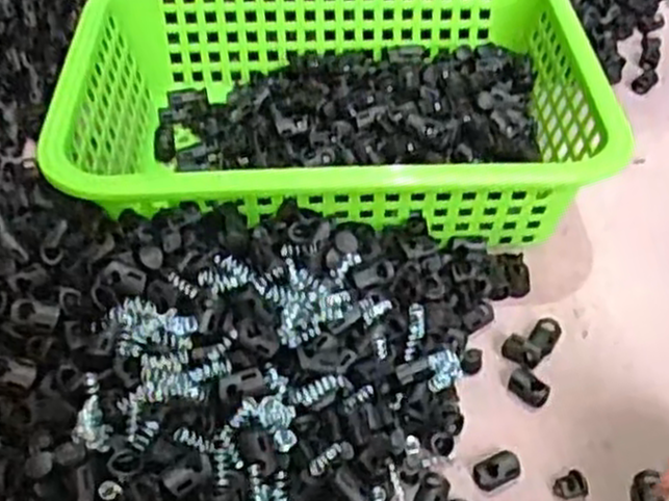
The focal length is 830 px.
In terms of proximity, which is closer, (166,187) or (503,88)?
(166,187)

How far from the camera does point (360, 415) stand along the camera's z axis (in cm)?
35.9

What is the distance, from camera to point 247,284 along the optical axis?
0.374m

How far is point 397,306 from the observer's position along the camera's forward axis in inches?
15.92

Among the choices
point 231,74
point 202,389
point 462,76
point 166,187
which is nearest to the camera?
point 202,389

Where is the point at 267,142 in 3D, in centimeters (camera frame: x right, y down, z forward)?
(-4.1, -6.6, 51.4)

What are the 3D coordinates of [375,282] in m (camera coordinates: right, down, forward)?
(0.020, 0.015, 0.396)

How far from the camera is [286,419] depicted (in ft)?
1.131

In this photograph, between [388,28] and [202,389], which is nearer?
[202,389]

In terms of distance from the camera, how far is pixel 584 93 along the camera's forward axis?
460 millimetres

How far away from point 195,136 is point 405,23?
0.162 meters

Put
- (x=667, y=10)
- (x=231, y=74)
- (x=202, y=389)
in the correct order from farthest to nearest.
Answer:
(x=667, y=10), (x=231, y=74), (x=202, y=389)

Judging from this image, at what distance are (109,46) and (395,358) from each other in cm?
27.5

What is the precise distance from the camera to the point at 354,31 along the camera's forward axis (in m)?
0.568

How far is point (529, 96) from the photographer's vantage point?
53.2 cm

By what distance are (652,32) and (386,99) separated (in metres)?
0.273

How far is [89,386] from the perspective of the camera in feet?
1.117

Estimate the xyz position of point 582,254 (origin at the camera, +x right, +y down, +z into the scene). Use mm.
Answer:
(143, 2, 473)

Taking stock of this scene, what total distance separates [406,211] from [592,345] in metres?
0.119

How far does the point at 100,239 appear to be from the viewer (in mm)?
399

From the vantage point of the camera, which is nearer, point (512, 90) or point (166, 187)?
point (166, 187)

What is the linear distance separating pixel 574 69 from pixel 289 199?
0.621 feet

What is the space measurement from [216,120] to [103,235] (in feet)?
0.548
